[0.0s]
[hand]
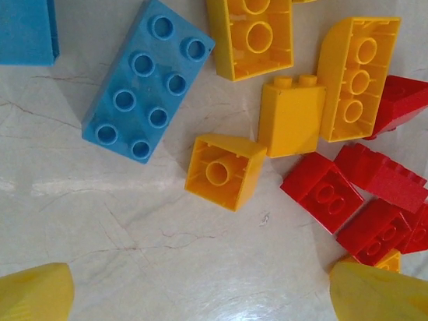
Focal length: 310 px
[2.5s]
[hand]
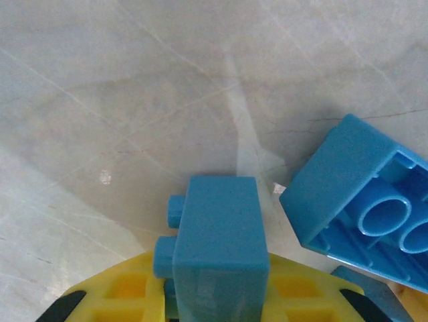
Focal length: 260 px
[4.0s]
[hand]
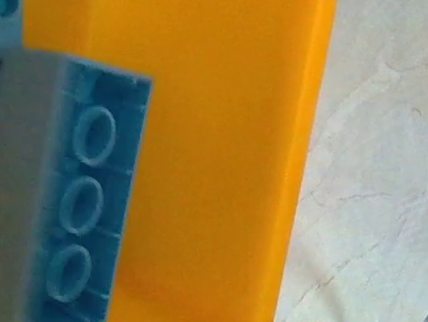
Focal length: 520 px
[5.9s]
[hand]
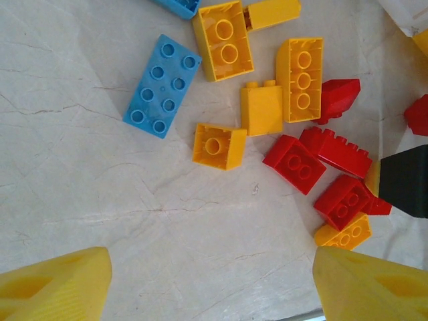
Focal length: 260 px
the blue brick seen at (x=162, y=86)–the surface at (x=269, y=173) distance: 128 millimeters
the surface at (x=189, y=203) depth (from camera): 229 millimeters
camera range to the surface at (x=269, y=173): 247 millimeters
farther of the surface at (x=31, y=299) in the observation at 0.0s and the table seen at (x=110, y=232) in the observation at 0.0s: the table seen at (x=110, y=232) in the observation at 0.0s
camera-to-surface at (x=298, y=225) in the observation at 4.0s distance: 290 millimeters
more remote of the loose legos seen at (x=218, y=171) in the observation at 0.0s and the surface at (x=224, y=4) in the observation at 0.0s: the loose legos seen at (x=218, y=171) in the observation at 0.0s
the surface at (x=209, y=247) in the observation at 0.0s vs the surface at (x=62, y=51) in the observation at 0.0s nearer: the surface at (x=62, y=51) in the observation at 0.0s
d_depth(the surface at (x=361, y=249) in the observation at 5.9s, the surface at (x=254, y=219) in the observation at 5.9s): 63 millimeters
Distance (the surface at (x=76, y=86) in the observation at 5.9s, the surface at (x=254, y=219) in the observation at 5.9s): 189 millimeters
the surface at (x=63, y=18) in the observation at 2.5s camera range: 56 millimeters
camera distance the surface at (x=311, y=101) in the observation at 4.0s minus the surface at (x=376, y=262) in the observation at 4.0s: -269 millimeters
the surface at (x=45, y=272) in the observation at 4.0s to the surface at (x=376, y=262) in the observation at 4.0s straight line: 322 millimeters
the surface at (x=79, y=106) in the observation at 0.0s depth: 138 millimeters
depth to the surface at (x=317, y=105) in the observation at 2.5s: 71 millimeters
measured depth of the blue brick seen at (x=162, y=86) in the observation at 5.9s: 178 millimeters
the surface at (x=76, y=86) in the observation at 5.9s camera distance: 179 millimeters
